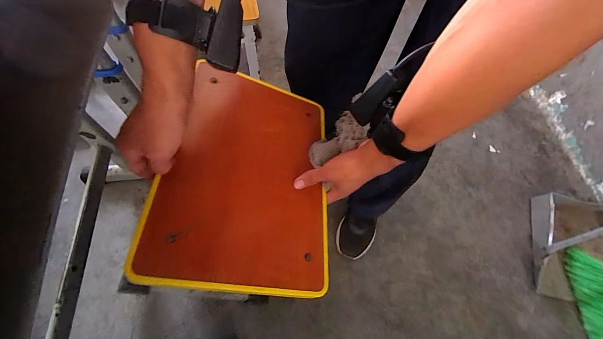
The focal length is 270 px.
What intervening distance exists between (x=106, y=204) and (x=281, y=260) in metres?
0.751

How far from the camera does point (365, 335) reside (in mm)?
715

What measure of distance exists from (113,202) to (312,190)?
73.6 centimetres

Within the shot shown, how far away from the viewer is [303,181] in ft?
1.304

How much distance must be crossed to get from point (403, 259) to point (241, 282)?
2.080ft

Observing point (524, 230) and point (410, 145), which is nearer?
point (410, 145)

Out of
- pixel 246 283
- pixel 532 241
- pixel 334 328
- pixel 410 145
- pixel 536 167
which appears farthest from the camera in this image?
pixel 536 167

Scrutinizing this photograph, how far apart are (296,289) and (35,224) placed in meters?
0.268

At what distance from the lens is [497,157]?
3.132 feet

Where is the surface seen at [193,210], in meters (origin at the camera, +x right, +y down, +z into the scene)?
(-0.133, 0.050, 0.330)

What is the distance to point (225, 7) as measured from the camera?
26.9 centimetres

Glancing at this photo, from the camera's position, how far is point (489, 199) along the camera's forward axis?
0.879 metres

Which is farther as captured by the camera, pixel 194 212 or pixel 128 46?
pixel 128 46

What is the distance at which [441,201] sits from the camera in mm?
885

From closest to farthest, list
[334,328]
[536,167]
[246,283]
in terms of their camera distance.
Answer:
[246,283] → [334,328] → [536,167]

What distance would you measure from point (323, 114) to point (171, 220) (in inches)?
12.72

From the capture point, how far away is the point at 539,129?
3.278ft

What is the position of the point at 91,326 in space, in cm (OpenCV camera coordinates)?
(-55.2, 41.1, 70.2)

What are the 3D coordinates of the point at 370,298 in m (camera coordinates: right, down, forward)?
(0.194, 0.365, 0.759)

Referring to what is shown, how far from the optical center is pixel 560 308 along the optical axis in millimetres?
749

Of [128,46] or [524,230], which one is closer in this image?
[128,46]

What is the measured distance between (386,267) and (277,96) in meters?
0.601

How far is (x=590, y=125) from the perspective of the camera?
0.872 metres
